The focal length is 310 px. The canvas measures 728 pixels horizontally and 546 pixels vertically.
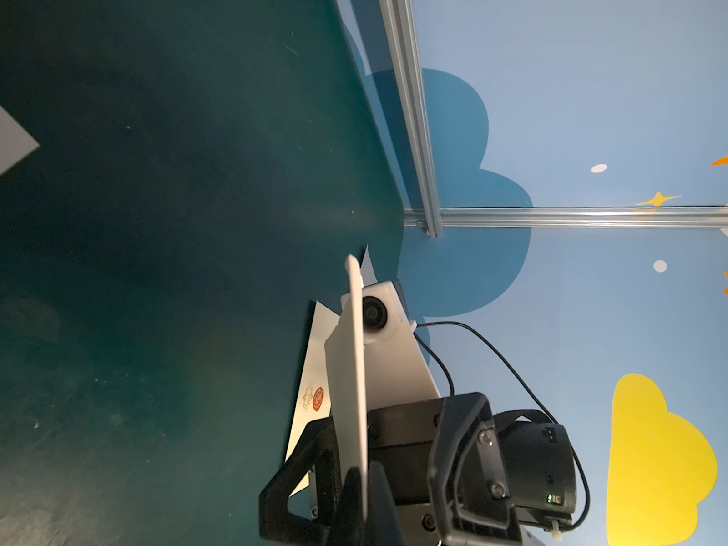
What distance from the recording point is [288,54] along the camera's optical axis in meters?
0.299

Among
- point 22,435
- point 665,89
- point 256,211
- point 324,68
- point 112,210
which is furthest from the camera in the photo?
point 665,89

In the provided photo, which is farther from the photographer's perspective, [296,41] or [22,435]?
[296,41]

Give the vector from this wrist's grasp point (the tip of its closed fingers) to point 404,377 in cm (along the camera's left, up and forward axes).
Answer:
(-2.2, 0.0, 7.7)

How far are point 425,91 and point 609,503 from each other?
80.2 cm

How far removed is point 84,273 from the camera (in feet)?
0.496

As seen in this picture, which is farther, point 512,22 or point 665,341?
point 665,341

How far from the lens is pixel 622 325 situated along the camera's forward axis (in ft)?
2.150

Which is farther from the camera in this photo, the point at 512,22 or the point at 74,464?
the point at 512,22

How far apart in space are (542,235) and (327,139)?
60.1 centimetres

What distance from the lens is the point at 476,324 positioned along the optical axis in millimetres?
725

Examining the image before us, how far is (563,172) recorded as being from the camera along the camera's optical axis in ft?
2.028

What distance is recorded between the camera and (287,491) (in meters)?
0.133

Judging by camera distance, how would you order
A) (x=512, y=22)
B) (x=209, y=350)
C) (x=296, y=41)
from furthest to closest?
(x=512, y=22) → (x=296, y=41) → (x=209, y=350)

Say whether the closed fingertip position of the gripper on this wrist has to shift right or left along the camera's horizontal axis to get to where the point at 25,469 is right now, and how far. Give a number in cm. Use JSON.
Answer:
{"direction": "left", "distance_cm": 15.2}

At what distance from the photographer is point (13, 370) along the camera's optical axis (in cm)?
12.8

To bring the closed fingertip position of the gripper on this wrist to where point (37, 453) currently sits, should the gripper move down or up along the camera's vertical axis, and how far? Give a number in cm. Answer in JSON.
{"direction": "down", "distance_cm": 2.1}

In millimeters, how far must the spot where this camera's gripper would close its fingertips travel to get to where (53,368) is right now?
154

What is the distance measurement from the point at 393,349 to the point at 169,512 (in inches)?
7.48

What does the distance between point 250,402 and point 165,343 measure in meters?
0.109

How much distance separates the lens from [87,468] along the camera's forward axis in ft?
0.505

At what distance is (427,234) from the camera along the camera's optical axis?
810mm

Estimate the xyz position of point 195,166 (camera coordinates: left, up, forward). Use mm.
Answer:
(113, 66, 209)

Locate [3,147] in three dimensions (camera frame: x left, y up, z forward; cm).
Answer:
(14.4, 4.7, 12.5)

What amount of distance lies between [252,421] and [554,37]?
553mm

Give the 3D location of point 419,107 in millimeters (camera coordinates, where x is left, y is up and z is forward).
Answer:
(-80, 222, 455)

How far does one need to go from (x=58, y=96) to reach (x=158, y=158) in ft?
0.155
